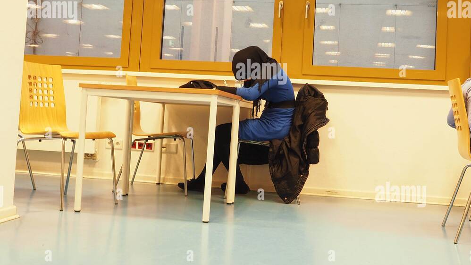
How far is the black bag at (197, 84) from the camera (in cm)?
339.5
